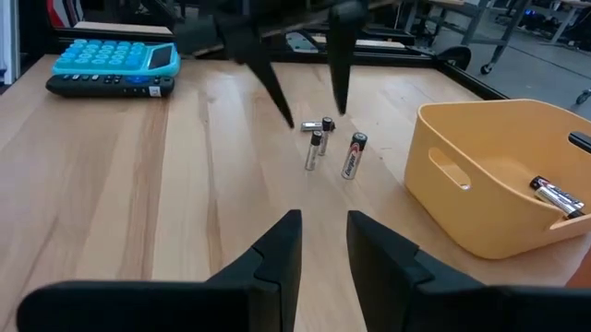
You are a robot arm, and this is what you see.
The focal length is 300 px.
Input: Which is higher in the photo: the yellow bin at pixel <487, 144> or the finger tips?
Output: The yellow bin at pixel <487, 144>.
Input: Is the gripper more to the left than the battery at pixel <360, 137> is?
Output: Yes.
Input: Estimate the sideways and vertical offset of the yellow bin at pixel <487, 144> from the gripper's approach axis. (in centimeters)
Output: right 21.3 and down 4.2
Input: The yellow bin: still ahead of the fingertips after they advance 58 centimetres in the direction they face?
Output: No.
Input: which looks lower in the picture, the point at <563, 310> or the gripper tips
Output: The point at <563, 310>.
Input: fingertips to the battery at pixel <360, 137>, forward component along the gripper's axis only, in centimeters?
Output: 17.8
